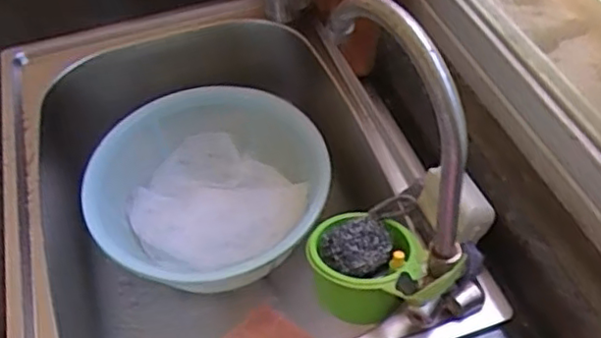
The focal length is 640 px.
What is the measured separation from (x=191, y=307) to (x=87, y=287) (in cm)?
14.5

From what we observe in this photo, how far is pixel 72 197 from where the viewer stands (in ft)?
2.905

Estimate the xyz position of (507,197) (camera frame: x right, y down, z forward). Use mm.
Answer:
(188, 25, 582)

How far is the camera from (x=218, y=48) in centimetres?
94.8

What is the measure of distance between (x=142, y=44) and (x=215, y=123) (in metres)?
0.152

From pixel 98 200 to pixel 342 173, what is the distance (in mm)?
473

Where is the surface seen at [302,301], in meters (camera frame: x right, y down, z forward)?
(0.003, 0.165, 0.798)

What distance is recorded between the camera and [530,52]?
0.565 metres

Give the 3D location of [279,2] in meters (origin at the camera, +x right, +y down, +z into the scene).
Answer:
(-0.029, -0.230, 0.882)

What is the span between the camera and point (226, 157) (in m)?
0.948

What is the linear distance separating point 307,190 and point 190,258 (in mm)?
181

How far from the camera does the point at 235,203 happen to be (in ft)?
2.887

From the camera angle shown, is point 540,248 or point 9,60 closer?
point 540,248

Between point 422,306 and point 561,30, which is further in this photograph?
point 561,30

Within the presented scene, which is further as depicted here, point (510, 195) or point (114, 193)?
point (114, 193)

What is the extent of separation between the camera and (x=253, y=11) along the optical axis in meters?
0.919

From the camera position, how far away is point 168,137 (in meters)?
0.915

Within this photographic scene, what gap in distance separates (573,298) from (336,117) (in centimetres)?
59.5

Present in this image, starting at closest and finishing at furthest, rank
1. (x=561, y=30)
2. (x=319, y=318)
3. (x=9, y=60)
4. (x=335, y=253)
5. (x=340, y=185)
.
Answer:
1. (x=335, y=253)
2. (x=561, y=30)
3. (x=319, y=318)
4. (x=9, y=60)
5. (x=340, y=185)

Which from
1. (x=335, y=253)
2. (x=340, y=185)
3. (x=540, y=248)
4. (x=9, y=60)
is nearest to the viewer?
(x=540, y=248)

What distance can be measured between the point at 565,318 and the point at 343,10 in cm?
30.8

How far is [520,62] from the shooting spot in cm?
57.0

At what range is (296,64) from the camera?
3.170 ft
